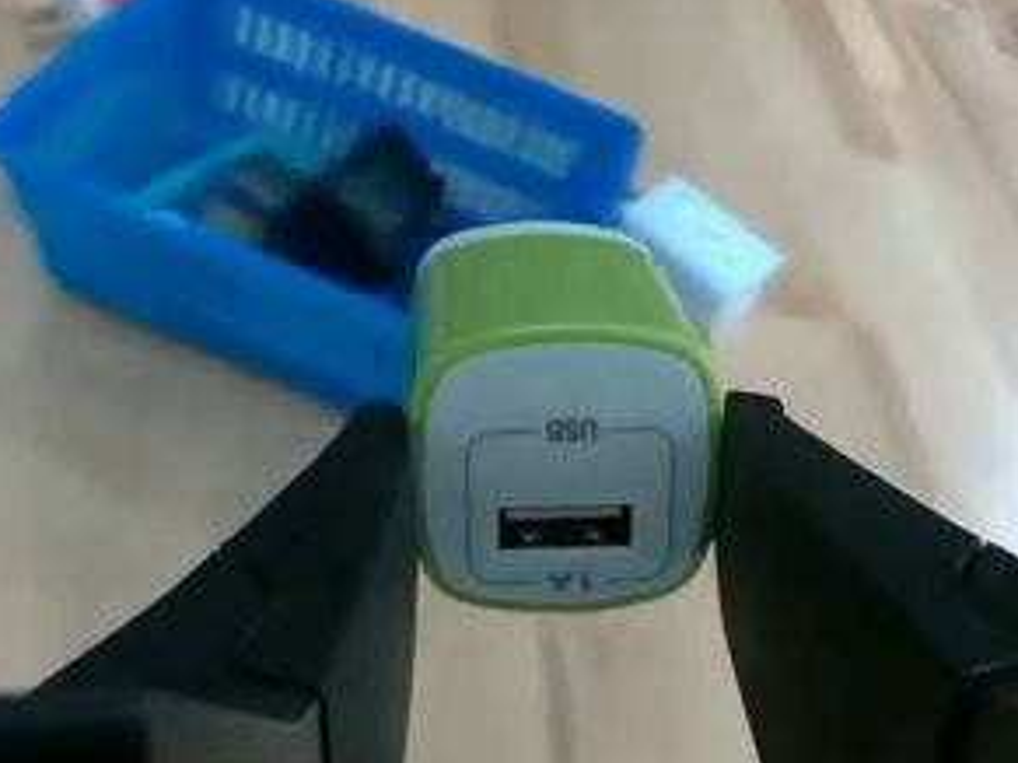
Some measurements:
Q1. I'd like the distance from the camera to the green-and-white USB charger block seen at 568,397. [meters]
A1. 0.101 m

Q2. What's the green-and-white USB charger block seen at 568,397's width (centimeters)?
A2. 2.8 cm

